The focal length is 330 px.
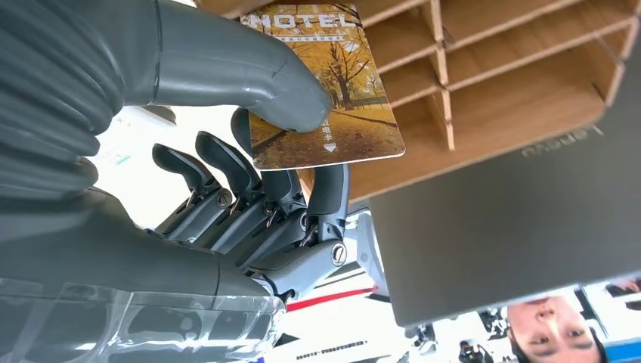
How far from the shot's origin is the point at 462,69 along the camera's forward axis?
0.181m

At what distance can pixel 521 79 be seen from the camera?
21.3cm

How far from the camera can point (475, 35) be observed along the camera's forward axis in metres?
0.161

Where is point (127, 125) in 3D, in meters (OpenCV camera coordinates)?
(-0.154, -0.049, 0.259)

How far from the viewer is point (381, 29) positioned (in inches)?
6.98

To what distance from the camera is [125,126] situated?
26.0 centimetres

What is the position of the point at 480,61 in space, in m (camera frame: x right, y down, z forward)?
(0.089, -0.069, 0.179)

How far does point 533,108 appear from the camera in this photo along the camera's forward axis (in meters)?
0.205

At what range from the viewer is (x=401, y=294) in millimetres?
264

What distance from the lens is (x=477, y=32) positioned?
0.528ft

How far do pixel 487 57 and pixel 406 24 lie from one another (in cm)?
5.0

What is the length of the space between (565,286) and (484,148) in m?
0.114

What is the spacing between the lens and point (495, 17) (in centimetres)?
16.0

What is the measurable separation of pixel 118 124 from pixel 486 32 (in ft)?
0.856

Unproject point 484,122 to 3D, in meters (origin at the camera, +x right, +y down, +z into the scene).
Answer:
(0.109, -0.042, 0.214)
